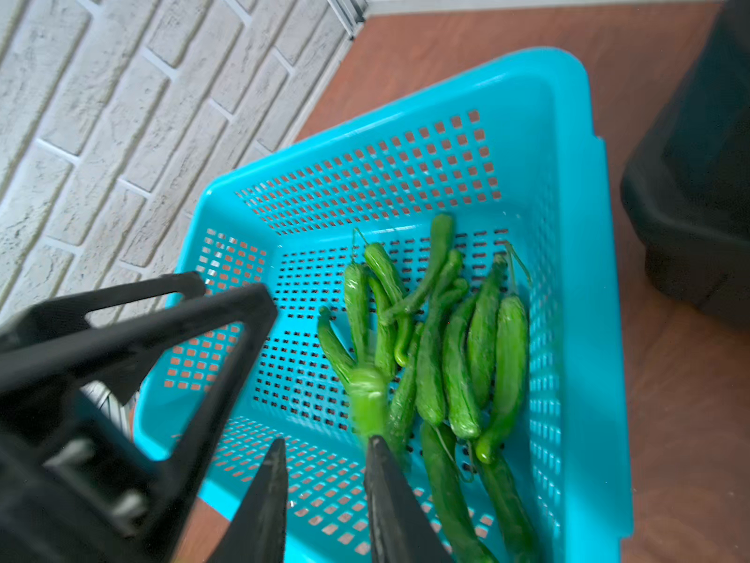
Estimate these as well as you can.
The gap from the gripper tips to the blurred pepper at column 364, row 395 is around 0.142 m.
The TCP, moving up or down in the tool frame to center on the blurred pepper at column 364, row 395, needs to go 0.088 m down.
